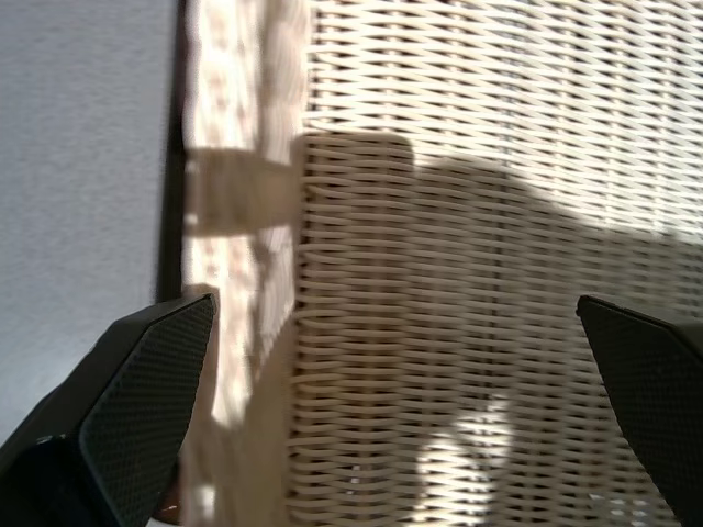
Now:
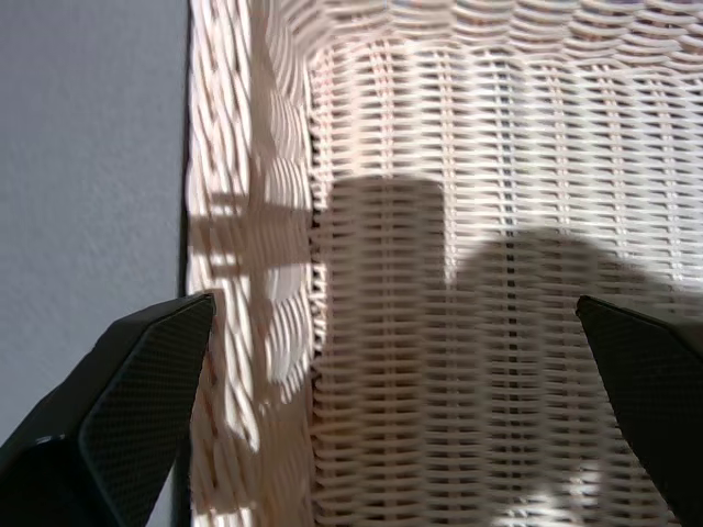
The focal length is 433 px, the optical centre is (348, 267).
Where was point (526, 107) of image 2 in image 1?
[539, 7]
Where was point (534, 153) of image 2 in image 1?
[541, 57]
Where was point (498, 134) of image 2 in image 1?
[507, 33]
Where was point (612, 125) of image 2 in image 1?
[622, 37]
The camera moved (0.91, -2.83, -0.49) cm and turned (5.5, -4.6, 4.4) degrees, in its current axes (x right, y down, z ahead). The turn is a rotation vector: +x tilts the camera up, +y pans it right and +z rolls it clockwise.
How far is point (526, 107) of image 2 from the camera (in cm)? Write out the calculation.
Match in image 1: (539, 7)
Lens distortion: small
Corrected for the turn = (539, 7) rotated by (-5.5, 4.6, -4.4) degrees = (552, 38)
Disparity in y = 38 − 107 = -69 px
Pixels from centre = 38 − 267 = -229 px
Depth = (focal length × move down − pixels from centre × move ahead) / disparity = (433 × (-2.83) − (-229) × (-0.49)) / (-69) = (-1225.39 − 112.21) / (-69) = -1337.6 / (-69) = 19.4 cm
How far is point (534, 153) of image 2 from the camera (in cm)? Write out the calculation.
Match in image 1: (541, 57)
Lens distortion: small
Corrected for the turn = (541, 57) rotated by (-5.5, 4.6, -4.4) degrees = (560, 84)
Disparity in y = 84 − 153 = -69 px
Pixels from centre = 84 − 267 = -183 px
Depth = (focal length × move down − pixels from centre × move ahead) / disparity = (433 × (-2.83) − (-183) × (-0.49)) / (-69) = (-1225.39 − 89.67) / (-69) = -1315.06 / (-69) = 19.1 cm
